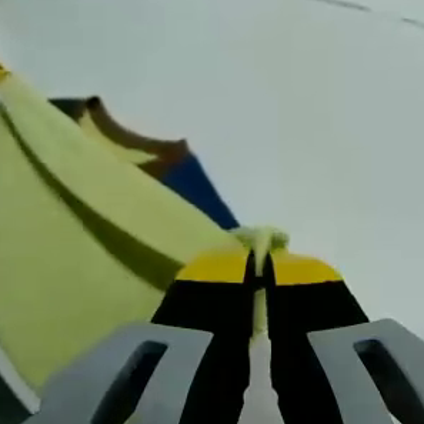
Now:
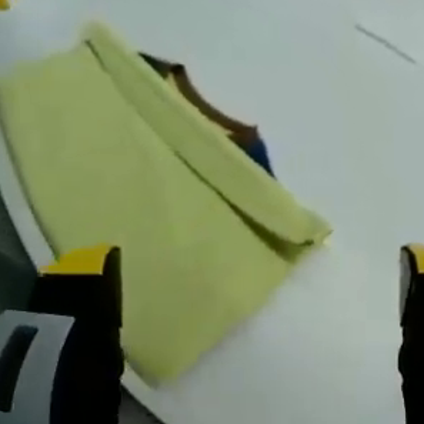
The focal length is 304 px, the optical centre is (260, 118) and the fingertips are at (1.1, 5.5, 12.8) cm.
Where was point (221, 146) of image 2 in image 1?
[127, 181]
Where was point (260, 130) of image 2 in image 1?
[189, 143]
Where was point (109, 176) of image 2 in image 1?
[25, 244]
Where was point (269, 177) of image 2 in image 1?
[183, 200]
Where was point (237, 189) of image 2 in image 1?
[145, 226]
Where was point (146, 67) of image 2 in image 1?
[55, 113]
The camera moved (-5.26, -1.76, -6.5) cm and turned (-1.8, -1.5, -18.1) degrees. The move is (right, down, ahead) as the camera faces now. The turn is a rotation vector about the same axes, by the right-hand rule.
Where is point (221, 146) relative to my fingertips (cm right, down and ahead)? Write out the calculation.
In image 1: (127, 181)
Lens distortion: too large to triangulate
Depth by eye ≈ 26.5 cm
Right of the camera = (x − centre x) × depth ÷ focal length = (221 − 260) × 26.5 ÷ 304 = -3.4 cm
Down from the camera = (y − centre y) × depth ÷ focal length = (146 − 118) × 26.5 ÷ 304 = 2.4 cm
From the fingertips = (right, down, depth) − fingertips = (-3.4, 2.4, 26.5) − (1.1, 5.5, 12.8) = (-4.5, -3.1, 13.7) cm
Between the fingers? no
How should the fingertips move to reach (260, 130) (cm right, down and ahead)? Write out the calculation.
In image 1: (189, 143)
Lens distortion: small
Corrected for the turn = (189, 143) rotated by (1.8, 1.5, 18.1) degrees = (195, 112)
Shift in x = 195 − 260 = -65 px
Pixels from centre = 195 − 260 = -65 px
Depth = (focal length × move right − pixels from centre × move ahead) ÷ shift = (304 × (-5.26) − (-65) × (-6.5)) ÷ (-65) = (-1599.04 − 422.5) ÷ (-65) = -2021.54 ÷ (-65) = 31.1 cm
Right of the camera = (x − centre x) × depth ÷ focal length = (260 − 260) × 31.1 ÷ 304 = 0.0 cm
Down from the camera = (y − centre y) × depth ÷ focal length = (130 − 118) × 31.1 ÷ 304 = 1.2 cm
From the fingertips = (right, down, depth) − fingertips = (0.0, 1.2, 31.1) − (1.1, 5.5, 12.8) = (-1.1, -4.3, 18.3) cm
Between the fingers? no
